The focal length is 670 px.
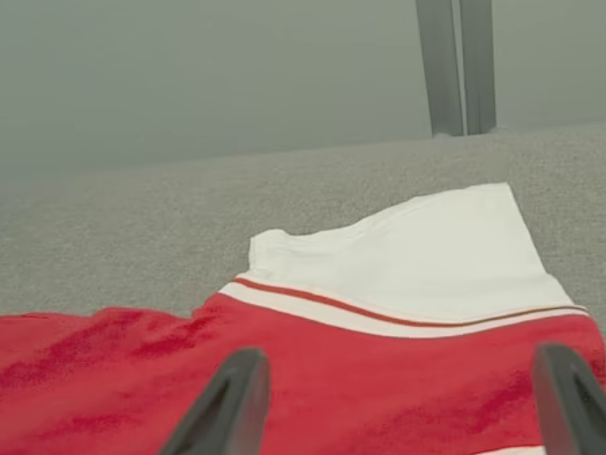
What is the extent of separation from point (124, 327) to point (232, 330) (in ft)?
0.18

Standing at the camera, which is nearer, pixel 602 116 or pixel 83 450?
pixel 83 450

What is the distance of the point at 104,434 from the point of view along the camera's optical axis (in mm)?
262

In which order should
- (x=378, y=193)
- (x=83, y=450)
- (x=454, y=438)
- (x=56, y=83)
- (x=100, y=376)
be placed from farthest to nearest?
(x=56, y=83) > (x=378, y=193) > (x=100, y=376) > (x=83, y=450) > (x=454, y=438)

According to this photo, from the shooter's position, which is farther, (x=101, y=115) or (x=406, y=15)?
(x=101, y=115)

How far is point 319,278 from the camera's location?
314 mm

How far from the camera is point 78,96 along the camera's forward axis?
33.41 inches

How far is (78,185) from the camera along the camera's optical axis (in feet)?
1.69

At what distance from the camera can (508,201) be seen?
1.060 ft

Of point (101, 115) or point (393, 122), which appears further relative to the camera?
point (101, 115)

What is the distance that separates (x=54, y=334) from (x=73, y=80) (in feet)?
1.92

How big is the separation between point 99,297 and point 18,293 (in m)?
0.06

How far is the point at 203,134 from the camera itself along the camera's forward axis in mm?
838

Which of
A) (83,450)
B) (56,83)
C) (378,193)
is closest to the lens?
(83,450)

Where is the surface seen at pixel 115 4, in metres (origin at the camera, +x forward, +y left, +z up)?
(0.780, 0.201, 0.239)

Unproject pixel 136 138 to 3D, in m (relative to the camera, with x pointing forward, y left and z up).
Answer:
(0.860, 0.201, 0.106)

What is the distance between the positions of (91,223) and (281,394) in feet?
0.78

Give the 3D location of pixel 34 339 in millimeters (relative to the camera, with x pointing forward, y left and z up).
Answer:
(320, 125, -53)

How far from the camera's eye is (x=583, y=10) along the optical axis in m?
0.67

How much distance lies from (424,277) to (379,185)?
0.393 feet

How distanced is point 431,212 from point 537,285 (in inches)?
2.94

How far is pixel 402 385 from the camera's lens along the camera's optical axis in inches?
9.26

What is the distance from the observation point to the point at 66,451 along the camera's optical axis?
0.26 m
